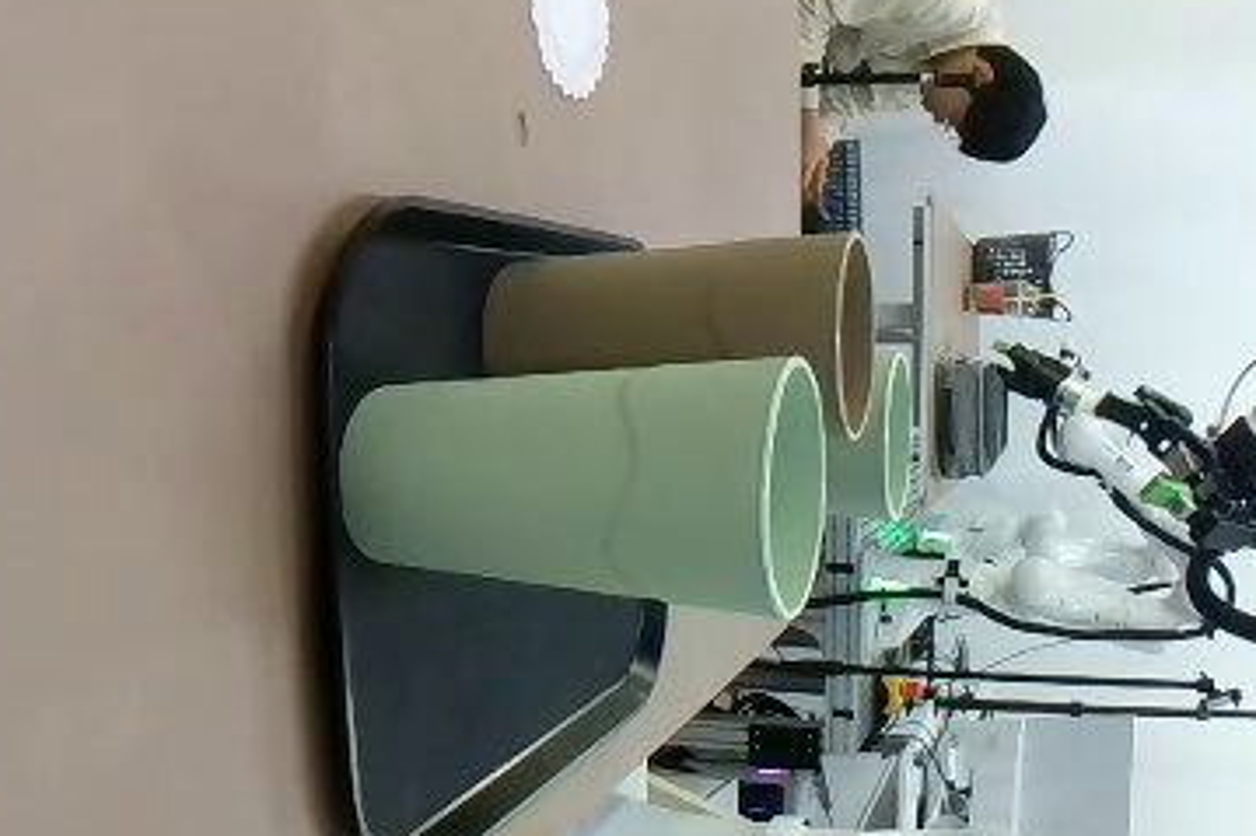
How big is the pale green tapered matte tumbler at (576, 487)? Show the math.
True span: about 16.4 cm
Edges: (341, 487), (823, 487)
Apparent span = 823 - 341 = 482 px
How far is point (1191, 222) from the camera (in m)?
3.156
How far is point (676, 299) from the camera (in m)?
0.472
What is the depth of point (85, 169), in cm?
28.6
